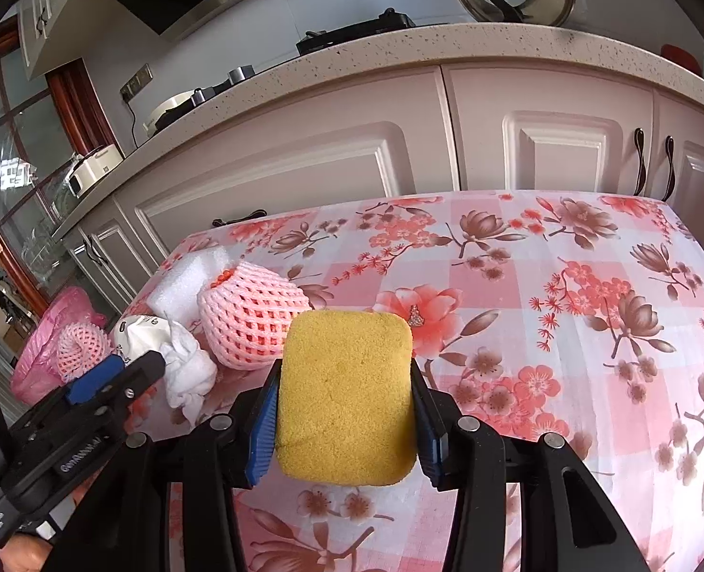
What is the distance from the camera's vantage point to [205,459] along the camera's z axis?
0.06 m

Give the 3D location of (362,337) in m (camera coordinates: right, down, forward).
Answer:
(0.004, 0.020, 0.111)

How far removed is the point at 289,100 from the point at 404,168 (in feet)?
0.57

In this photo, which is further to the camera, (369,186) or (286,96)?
(369,186)

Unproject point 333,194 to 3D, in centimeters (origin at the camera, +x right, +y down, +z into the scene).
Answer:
(-2.6, -13.2, 41.1)

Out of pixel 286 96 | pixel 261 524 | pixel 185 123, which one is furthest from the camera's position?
pixel 185 123

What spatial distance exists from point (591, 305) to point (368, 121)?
0.31 metres

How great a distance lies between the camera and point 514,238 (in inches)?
9.66

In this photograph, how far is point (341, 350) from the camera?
108mm

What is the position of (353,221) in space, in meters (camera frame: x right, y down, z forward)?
(0.002, -0.076, 0.343)

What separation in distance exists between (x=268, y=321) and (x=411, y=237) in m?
0.17

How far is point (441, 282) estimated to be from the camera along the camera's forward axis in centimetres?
23.1

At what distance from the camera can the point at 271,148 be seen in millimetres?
376

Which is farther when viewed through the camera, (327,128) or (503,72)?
(327,128)

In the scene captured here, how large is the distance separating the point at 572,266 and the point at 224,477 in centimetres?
27.2

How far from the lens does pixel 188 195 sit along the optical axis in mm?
479

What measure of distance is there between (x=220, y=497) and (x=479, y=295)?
0.688 ft

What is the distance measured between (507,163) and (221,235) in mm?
429

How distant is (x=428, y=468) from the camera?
0.238 ft

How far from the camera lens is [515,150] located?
293mm

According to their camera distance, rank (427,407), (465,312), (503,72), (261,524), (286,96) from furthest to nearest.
1. (286,96)
2. (503,72)
3. (465,312)
4. (261,524)
5. (427,407)

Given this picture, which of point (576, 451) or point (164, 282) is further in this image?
point (164, 282)

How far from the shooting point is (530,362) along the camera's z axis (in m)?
0.16
